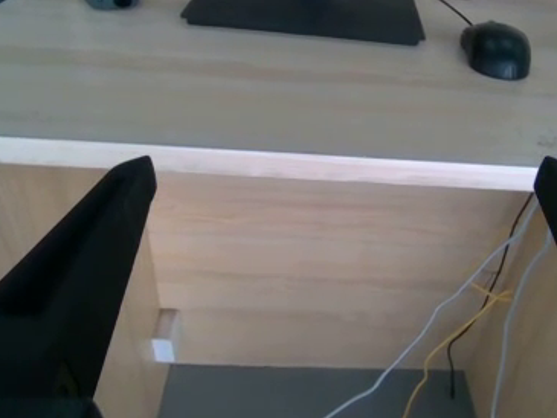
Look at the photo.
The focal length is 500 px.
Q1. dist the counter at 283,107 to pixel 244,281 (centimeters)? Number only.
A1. 74.5

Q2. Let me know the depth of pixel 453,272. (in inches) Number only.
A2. 39.3

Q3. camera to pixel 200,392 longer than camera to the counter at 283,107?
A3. yes

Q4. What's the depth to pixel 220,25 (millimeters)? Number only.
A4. 446

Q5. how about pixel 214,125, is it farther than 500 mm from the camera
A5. no

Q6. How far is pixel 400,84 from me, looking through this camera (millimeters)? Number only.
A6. 370

